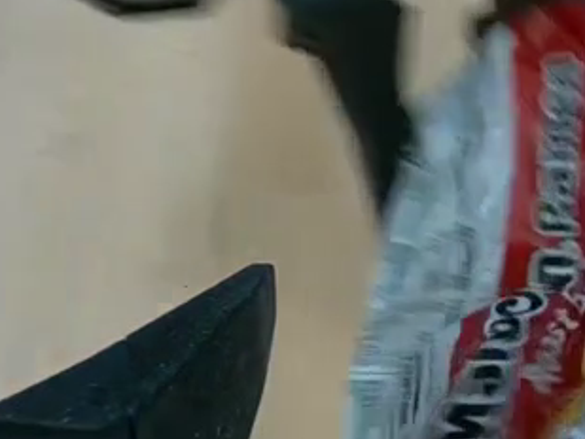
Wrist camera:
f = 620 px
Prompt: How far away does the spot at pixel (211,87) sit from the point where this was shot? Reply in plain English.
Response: Relative to the camera, the spot at pixel (211,87) sits at a depth of 280 mm.

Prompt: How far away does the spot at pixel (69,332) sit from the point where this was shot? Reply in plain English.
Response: Relative to the camera, the spot at pixel (69,332) sits at a depth of 241 mm.

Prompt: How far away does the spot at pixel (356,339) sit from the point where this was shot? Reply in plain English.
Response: Relative to the camera, the spot at pixel (356,339) sits at a depth of 251 mm.

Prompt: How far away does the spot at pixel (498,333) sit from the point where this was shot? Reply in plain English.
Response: Relative to the camera, the spot at pixel (498,333) sits at a depth of 117 mm.

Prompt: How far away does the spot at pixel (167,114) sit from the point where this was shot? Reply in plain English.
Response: Relative to the camera, the spot at pixel (167,114) sits at a depth of 273 mm.

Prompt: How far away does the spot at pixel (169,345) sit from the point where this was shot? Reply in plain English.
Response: Relative to the camera, the spot at pixel (169,345) sits at a depth of 77 mm.

